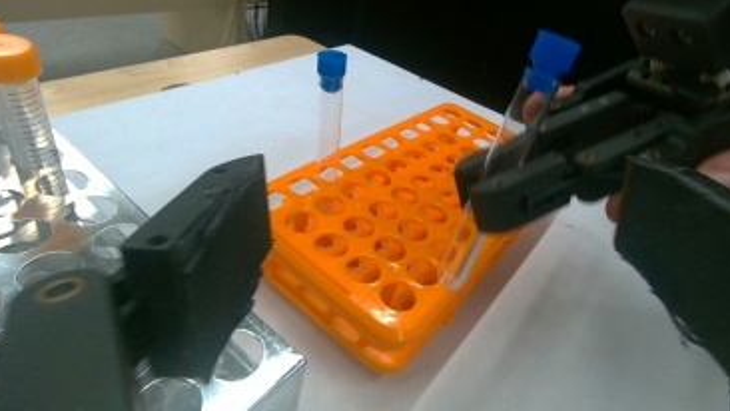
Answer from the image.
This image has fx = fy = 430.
Q1. Give me the width of the blue cap @ (555, 48), please.
A1. About 1.5 centimeters.

Q2. Quick one: depth of the blue cap @ (555, 48)?
A2. About 15.7 centimeters.

Q3. I'd like the real length of the blue cap @ (555, 48), please.
A3. About 2.2 centimeters.

Q4. Estimate how far the blue cap @ (555, 48) lies from the orange rack @ (365, 224) in the physical scene.
A4. About 14.1 centimeters.

